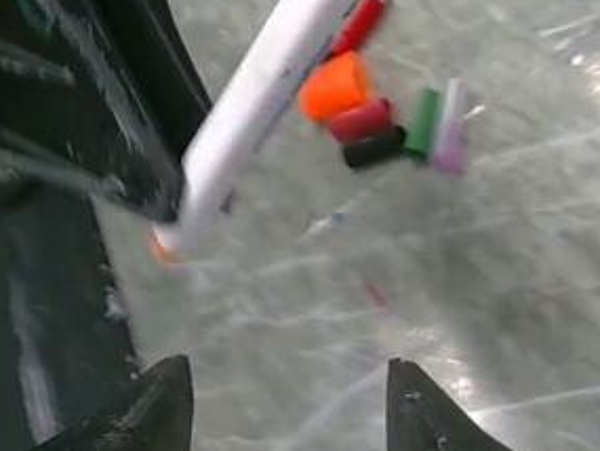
farther from viewpoint the spot at [535, 388] vs the spot at [171, 127] ... The spot at [535, 388].
the spot at [51, 247] rearward offset from the spot at [396, 344] ... 14.2 centimetres.
real distance the spot at [171, 127] to the spot at [51, 247] ... 32.2 centimetres.
distance between the spot at [62, 239] and the spot at [224, 60] ... 14.1 centimetres.
the spot at [224, 60] z distance from camera ... 46.9 centimetres.
farther of the spot at [316, 399] and the spot at [62, 239] ... The spot at [62, 239].
direct distance the spot at [316, 399]–the spot at [396, 344] ... 4.4 centimetres.
